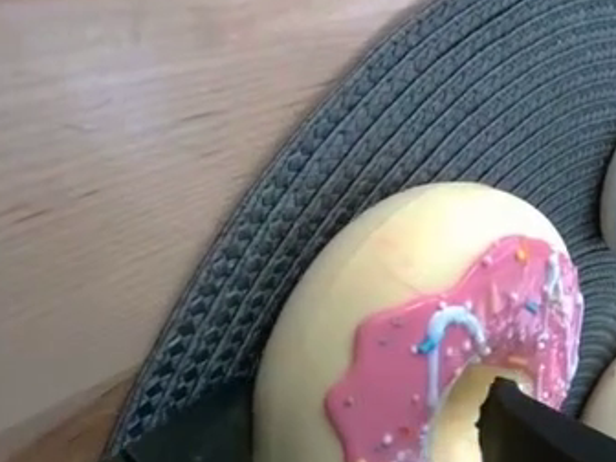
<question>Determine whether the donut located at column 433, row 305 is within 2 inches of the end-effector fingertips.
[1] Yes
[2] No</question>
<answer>[1] Yes</answer>
